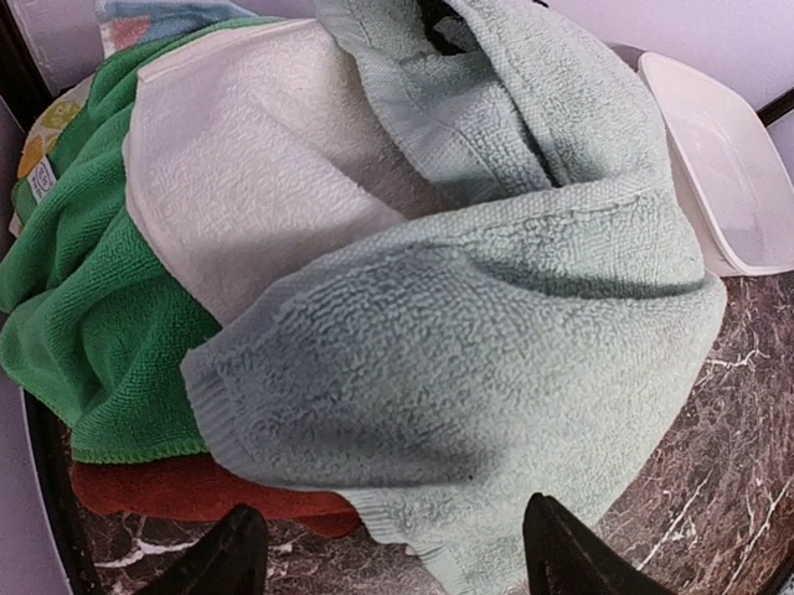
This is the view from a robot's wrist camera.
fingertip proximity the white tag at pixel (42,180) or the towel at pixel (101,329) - the towel
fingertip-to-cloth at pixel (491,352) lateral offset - 0.8in right
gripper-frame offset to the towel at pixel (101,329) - 4.0in left; 1.0in up; 1.9in forward
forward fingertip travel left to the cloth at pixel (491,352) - 0.6in
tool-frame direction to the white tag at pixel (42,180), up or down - up
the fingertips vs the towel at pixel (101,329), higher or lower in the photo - lower
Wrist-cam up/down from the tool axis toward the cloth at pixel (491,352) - up
